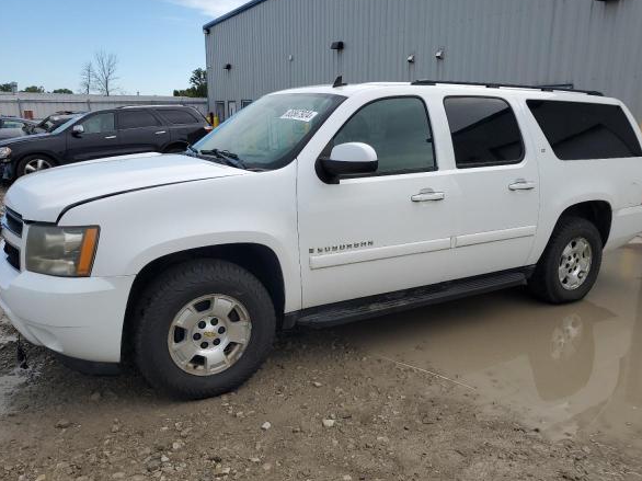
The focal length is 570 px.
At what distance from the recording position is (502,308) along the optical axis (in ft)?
16.2

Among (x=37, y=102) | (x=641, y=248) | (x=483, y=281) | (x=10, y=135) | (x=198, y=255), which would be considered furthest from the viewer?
(x=37, y=102)

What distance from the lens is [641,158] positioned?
5079 millimetres

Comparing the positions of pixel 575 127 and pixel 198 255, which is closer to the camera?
pixel 198 255

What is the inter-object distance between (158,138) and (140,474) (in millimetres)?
10628

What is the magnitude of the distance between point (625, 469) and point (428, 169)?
2.08m

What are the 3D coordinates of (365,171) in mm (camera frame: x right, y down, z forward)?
(256, -398, 3299)

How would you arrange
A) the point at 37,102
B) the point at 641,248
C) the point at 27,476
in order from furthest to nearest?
the point at 37,102 > the point at 641,248 > the point at 27,476

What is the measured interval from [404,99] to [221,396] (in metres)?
2.27

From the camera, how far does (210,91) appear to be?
104ft

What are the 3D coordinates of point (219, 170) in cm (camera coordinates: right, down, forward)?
(-60, -41, 338)

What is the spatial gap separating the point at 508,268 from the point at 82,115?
35.1 ft

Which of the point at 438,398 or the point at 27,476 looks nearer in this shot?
the point at 27,476

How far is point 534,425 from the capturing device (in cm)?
311

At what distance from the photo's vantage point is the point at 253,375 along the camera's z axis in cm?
360

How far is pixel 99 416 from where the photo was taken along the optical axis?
10.4ft

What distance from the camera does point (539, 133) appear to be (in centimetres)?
444

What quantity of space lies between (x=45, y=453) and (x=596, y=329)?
3.91 metres

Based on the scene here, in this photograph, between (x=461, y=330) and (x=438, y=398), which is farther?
(x=461, y=330)

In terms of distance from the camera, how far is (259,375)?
369 centimetres

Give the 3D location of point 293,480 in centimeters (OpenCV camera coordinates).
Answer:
(-13, 111, 264)

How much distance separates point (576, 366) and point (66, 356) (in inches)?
125

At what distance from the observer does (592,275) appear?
5.01 metres
